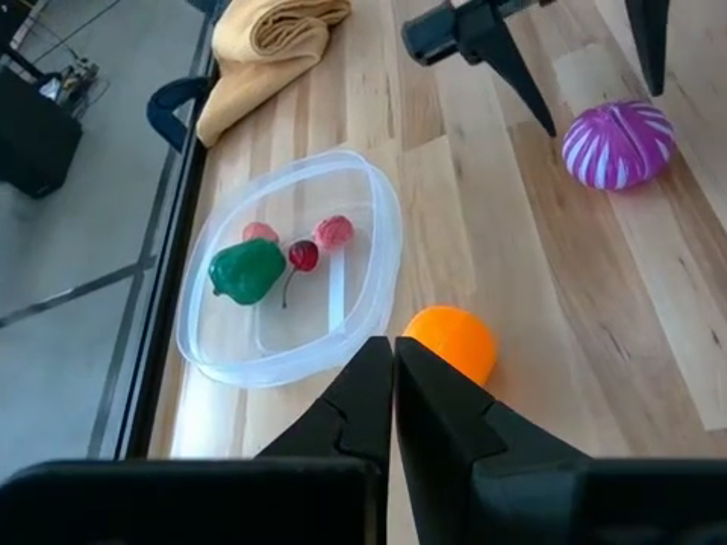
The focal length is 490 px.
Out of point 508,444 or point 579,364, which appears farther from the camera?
point 579,364

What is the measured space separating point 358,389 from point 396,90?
1.313 ft

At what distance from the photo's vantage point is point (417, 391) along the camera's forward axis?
8.0 cm

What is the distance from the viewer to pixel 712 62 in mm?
299

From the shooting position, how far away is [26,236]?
294.1cm

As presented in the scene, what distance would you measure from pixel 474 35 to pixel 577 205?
0.380 feet

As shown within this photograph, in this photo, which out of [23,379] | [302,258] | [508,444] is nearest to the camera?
[508,444]

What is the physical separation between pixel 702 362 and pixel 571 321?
0.199ft

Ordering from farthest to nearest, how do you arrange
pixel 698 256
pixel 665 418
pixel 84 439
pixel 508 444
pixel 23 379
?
pixel 23 379 > pixel 84 439 > pixel 698 256 > pixel 665 418 > pixel 508 444

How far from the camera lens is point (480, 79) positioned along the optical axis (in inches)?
15.29

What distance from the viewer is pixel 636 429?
0.23 m

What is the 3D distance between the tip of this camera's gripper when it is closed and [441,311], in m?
0.16

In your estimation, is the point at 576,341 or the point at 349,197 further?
the point at 349,197

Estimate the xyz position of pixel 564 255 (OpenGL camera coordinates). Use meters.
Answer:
(0.116, 0.010, -0.287)

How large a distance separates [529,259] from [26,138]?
3.45 meters

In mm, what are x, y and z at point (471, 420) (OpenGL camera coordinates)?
(15, -20, -67)

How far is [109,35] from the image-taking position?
4035mm

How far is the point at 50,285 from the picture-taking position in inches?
98.70

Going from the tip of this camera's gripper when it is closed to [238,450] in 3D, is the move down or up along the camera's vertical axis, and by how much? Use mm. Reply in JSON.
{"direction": "down", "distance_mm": 102}

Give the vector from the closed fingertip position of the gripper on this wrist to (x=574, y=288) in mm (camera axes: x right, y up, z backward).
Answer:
(109, 11, -164)

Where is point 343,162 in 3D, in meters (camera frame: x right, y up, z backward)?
(-0.017, 0.090, -0.403)

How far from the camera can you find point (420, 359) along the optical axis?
92 millimetres

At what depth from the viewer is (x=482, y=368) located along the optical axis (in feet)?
0.86

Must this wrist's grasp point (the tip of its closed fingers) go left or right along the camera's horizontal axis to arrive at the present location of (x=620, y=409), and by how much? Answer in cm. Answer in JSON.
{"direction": "right", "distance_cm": 11.5}

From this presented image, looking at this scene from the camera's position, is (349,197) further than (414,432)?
Yes

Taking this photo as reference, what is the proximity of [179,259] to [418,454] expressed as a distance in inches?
17.11

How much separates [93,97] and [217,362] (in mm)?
3921
